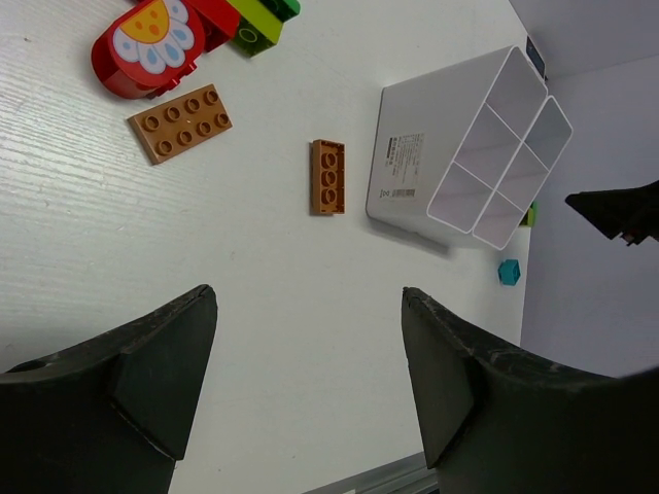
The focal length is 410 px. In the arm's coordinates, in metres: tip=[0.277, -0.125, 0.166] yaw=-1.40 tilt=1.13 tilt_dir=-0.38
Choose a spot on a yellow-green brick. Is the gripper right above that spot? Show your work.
Yellow-green brick: pixel (259, 28)
Going straight down, the gripper lands at: (135, 277)
Gap right in the image: about 0.067 m
Gap up in the image: about 0.169 m
Image right, in the arm's axes = (cos(yaw), sin(yaw)) = (cos(-1.40), sin(-1.40)) = (0.170, -0.985)
Image up, in the arm's axes = (-sin(yaw), cos(yaw)) = (0.985, 0.170)
Move = gap right * image right + gap up * image up = 0.067 * (0.170, -0.985) + 0.169 * (0.985, 0.170) = (0.178, -0.037) m
Goal = tip + move = (0.277, -0.125) + (0.178, -0.037) = (0.455, -0.162) m
Length of the move = sqrt(0.178^2 + (-0.037)^2) = 0.182 m
Lined up (within 0.02 m)? 0.182 >= 0.02, so no
